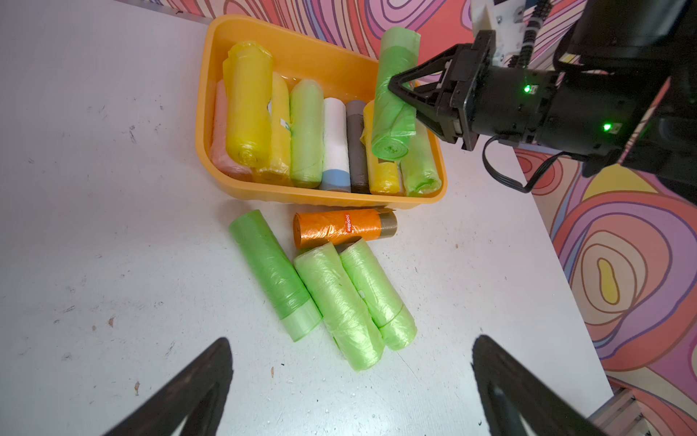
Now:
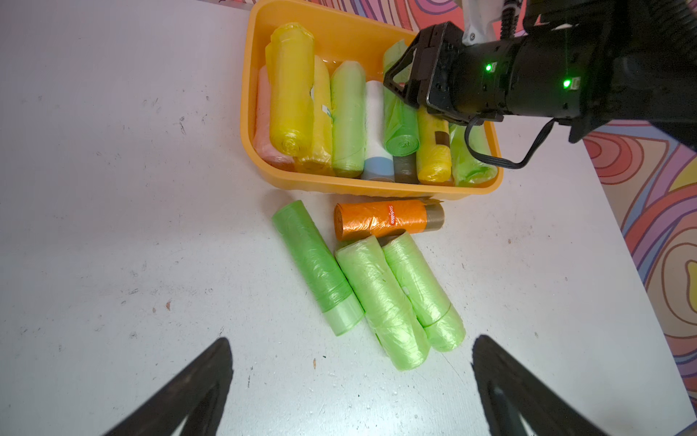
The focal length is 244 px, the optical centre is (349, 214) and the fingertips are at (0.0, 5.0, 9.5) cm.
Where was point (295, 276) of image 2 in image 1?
[252, 285]
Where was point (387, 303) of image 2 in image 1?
[344, 306]
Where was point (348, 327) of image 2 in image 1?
[305, 332]
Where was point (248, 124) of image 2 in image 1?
[204, 136]
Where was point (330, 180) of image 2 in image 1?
[289, 190]
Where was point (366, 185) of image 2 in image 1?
[325, 195]
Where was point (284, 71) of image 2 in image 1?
[241, 86]
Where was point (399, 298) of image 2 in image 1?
[355, 301]
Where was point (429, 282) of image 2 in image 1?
[383, 285]
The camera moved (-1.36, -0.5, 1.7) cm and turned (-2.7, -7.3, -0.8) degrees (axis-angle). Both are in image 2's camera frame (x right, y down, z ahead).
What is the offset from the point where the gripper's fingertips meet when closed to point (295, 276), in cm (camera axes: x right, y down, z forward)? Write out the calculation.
Match in image 1: (252, 285)
Lens distortion: small
With the camera's turn undone = (252, 285) rotated by (2.7, 7.3, 0.8) degrees = (287, 269)
Shift in x = 287 − 295 = -8 px, too small to triangulate
Depth ≈ 29.3 cm
Right of the camera ≈ -6.5 cm
Down from the camera ≈ 7.0 cm
From the fingertips = (right, down, depth) − fingertips = (-6.5, 7.0, 29.3) − (0.0, 5.0, 9.5) = (-6.5, 2.0, 19.8) cm
Between the fingers? no
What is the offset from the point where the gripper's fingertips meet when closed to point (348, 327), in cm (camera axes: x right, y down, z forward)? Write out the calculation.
Match in image 1: (305, 332)
Lens distortion: small
With the camera's turn undone = (305, 332) rotated by (2.7, 7.3, 0.8) degrees = (336, 316)
Shift in x = 336 − 348 = -12 px
Pixels from centre = 336 − 349 = -13 px
Depth = (focal length × move right − pixels from centre × move ahead) ÷ shift = (244 × (-1.36) − (-13) × 1.7) ÷ (-12) = (-331.84 − (-22.1)) ÷ (-12) = -309.74 ÷ (-12) = 25.8 cm
Right of the camera ≈ -0.1 cm
Down from the camera ≈ 11.2 cm
From the fingertips = (right, down, depth) − fingertips = (-0.1, 11.2, 25.8) − (0.0, 5.0, 9.5) = (-0.1, 6.2, 16.3) cm
Between the fingers? no
